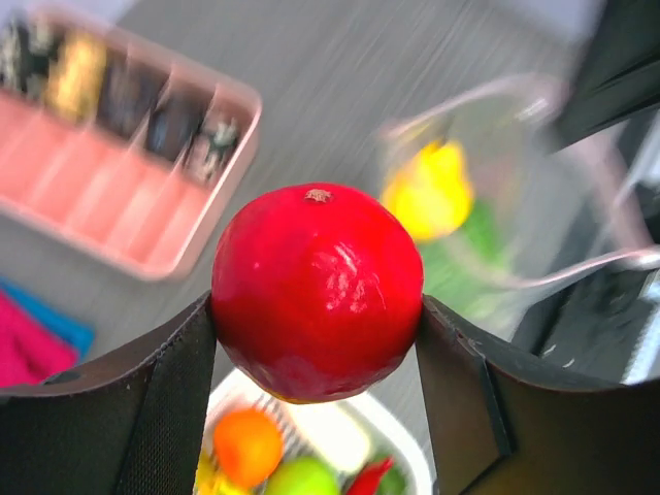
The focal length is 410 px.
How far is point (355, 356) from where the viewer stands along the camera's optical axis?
0.117m

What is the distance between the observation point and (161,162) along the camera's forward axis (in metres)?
0.466

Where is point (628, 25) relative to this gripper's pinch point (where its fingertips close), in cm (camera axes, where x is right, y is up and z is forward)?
(15.6, 13.3, 5.6)

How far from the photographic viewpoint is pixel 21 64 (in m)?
0.446

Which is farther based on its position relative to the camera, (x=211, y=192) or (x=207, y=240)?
(x=207, y=240)

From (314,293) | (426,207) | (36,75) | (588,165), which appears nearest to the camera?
(314,293)

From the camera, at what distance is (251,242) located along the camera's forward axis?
0.120m

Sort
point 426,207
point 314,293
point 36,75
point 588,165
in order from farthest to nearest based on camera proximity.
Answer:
point 588,165 → point 36,75 → point 426,207 → point 314,293

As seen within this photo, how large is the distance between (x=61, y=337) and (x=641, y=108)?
0.563 meters

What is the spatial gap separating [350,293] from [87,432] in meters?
0.069

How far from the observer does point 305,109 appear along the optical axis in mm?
567

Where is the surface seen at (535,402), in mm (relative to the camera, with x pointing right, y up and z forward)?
(33, -25, 65)

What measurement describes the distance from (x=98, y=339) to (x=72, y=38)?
352 millimetres

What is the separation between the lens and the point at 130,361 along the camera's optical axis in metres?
0.084

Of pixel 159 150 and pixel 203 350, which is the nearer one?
pixel 203 350

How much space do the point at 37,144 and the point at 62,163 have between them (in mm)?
41

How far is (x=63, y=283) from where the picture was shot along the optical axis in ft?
1.616

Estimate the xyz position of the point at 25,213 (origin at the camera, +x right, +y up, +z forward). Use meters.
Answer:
(-0.325, 0.038, 0.426)

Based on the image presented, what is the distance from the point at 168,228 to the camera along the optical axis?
0.508 meters

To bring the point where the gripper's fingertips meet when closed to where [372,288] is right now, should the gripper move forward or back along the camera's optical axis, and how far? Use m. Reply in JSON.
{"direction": "back", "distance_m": 0.034}

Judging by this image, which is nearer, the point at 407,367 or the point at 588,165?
the point at 407,367

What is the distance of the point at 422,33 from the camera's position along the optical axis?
60.8cm

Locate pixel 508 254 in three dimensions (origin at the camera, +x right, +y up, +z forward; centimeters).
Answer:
(23.8, -0.6, 53.9)

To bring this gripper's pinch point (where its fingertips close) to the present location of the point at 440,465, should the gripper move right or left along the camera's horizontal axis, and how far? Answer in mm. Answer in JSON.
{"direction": "right", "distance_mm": 35}

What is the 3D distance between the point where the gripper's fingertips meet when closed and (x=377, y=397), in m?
0.380

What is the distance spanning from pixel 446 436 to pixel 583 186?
1.905 ft

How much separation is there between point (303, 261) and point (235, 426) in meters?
0.362
